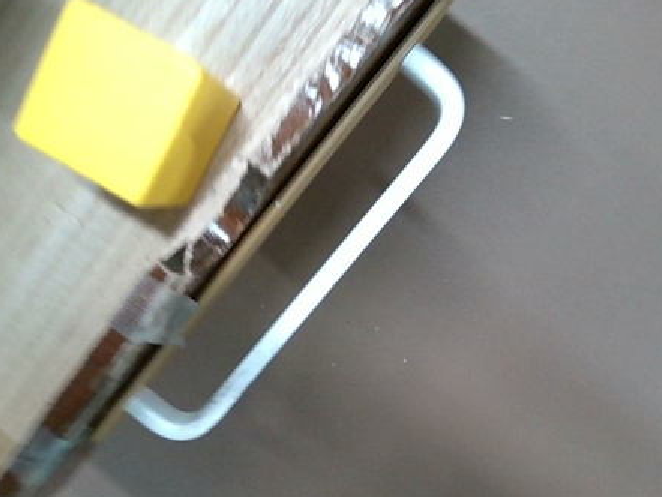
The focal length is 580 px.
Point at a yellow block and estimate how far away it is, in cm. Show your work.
Position in the image: (122, 108)
Edges: (85, 176), (161, 42)
Size in pixels = √((161 − 85)² + (176 − 42)²) = 154 px
Real size ≈ 4.9 cm
Distance from the camera = focal length × real size / size in pixels = 580 × 4.9 / 154 = 18.5 cm
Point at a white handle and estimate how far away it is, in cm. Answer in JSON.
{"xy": [422, 68], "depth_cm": 18.9}
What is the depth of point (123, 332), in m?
0.177
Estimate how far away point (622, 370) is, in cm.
33.6
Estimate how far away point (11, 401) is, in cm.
26.1
